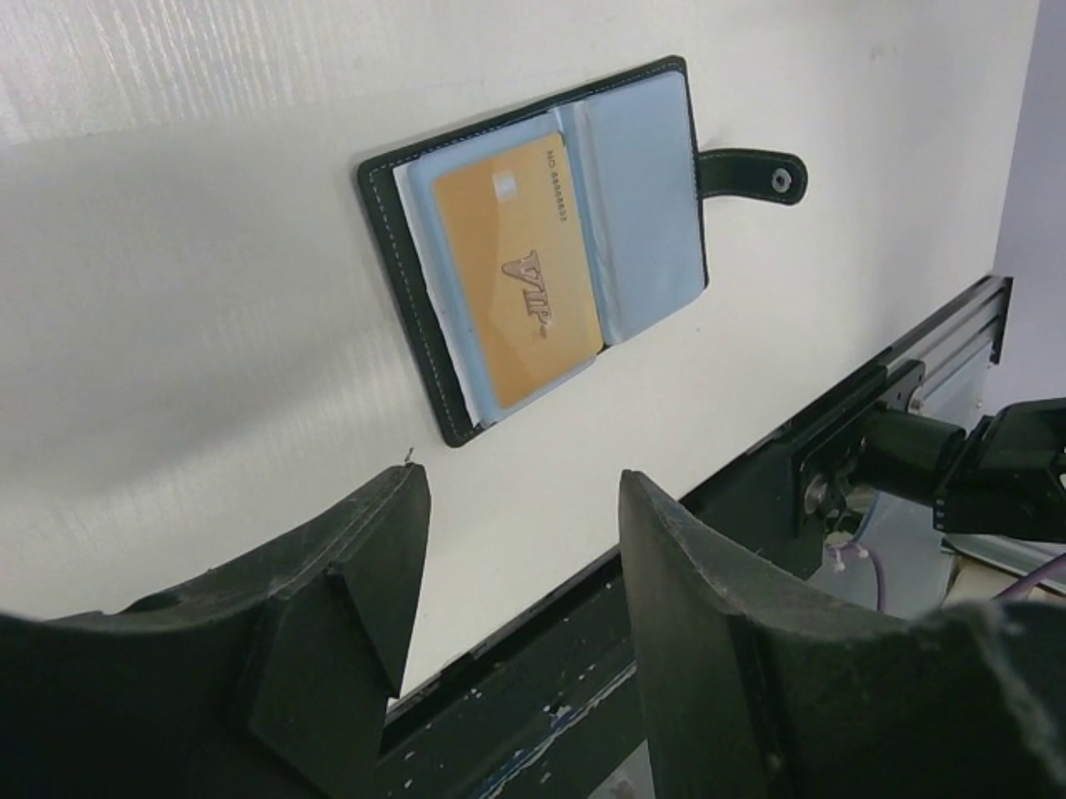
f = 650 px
**I'd like the real length of the tan-gold credit card, please. (in centimetres)**
8.3 centimeters

**The tan-gold credit card — depth? (in centimetres)**
21.8 centimeters

**Need depth of the card holder at (538, 232) from the camera. (in centimetres)**
22.9 centimeters

